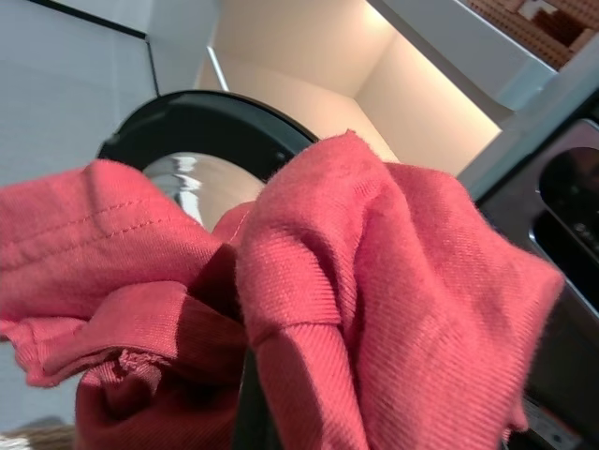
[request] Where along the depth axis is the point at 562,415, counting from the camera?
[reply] Roughly 259 millimeters.
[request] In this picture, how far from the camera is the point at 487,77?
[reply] Roughly 263 millimeters.
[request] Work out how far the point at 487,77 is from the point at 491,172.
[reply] 73 millimeters
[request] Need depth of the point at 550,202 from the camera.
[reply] Around 276 millimeters.
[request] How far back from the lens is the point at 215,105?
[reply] The depth is 281 millimeters.
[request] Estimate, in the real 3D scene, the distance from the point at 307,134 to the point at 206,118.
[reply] Estimated: 80 millimeters.
